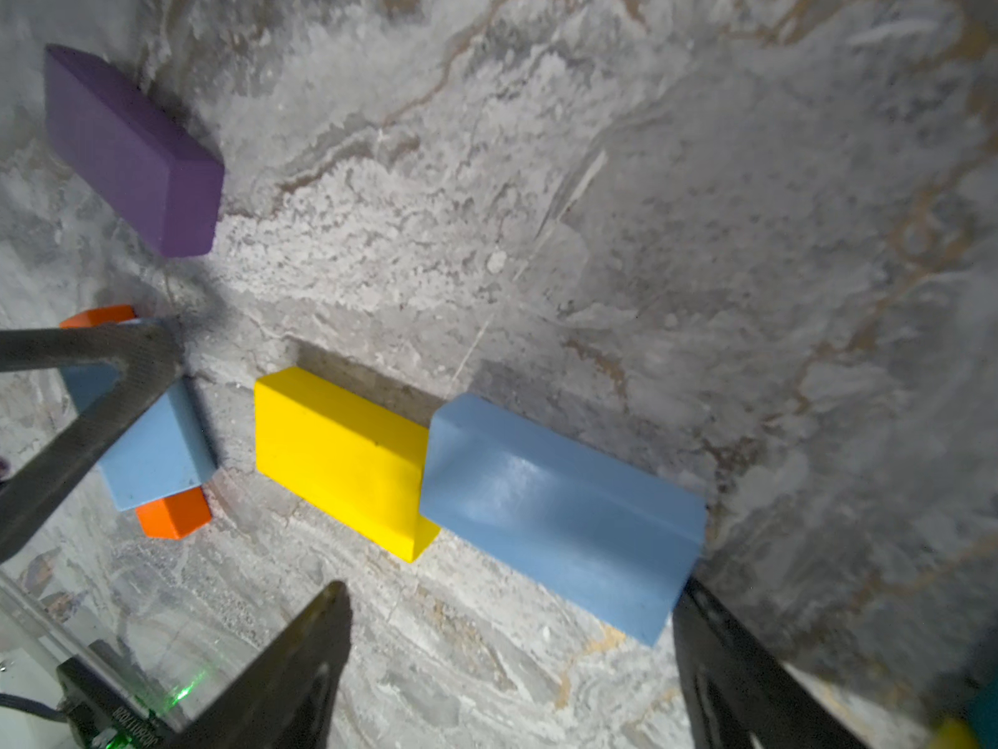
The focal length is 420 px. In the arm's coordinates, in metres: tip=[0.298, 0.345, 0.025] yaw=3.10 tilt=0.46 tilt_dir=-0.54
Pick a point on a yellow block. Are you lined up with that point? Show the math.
Yellow block: at (341, 450)
Spot straight below the gripper: (547, 559)
Offset right in the image ≈ -0.050 m
Offset up in the image ≈ 0.027 m
Image right, in the arm's axes = (cos(yaw), sin(yaw)) = (cos(3.10), sin(3.10)) = (-0.999, 0.042)
Image up, in the arm's axes = (-sin(yaw), cos(yaw)) = (-0.042, -0.999)
Move = offset right × image right + offset up × image up = -0.050 × (-0.999, 0.042) + 0.027 × (-0.042, -0.999) = (0.049, -0.029) m
Target = tip + move = (0.298, 0.345) + (0.049, -0.029) = (0.347, 0.316) m
Length of the move = √(0.049² + (-0.029)²) = 0.057 m
Lined up (within 0.02 m)? 0.057 ≥ 0.02, so no
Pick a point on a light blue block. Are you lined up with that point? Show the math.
Light blue block: at (586, 523)
Spot straight below the gripper: (547, 559)
Offset right in the image ≈ 0.014 m
Offset up in the image ≈ 0.025 m
Image right, in the arm's axes = (cos(yaw), sin(yaw)) = (cos(3.10), sin(3.10)) = (-0.999, 0.042)
Image up, in the arm's axes = (-sin(yaw), cos(yaw)) = (-0.042, -0.999)
Move = offset right × image right + offset up × image up = 0.014 × (-0.999, 0.042) + 0.025 × (-0.042, -0.999) = (-0.015, -0.024) m
Target = tip + move = (0.298, 0.345) + (-0.015, -0.024) = (0.283, 0.321) m
Length of the move = √((-0.015)² + (-0.024)²) = 0.028 m
Lined up (within 0.02 m)? 0.028 ≥ 0.02, so no
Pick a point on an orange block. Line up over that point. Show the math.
Orange block: at (174, 516)
Spot straight below the gripper: (547, 559)
Offset right in the image ≈ -0.153 m
Offset up in the image ≈ -0.022 m (as if seen from straight overhead; perspective puts the point's pixel above the landing spot)
Image right, in the arm's axes = (cos(yaw), sin(yaw)) = (cos(3.10), sin(3.10)) = (-0.999, 0.042)
Image up, in the arm's axes = (-sin(yaw), cos(yaw)) = (-0.042, -0.999)
Move = offset right × image right + offset up × image up = -0.153 × (-0.999, 0.042) + (-0.022) × (-0.042, -0.999) = (0.154, 0.016) m
Target = tip + move = (0.298, 0.345) + (0.154, 0.016) = (0.452, 0.361) m
Length of the move = √(0.154² + 0.016²) = 0.155 m
Lined up to begin with (within 0.02 m)? 0.155 ≥ 0.02, so no
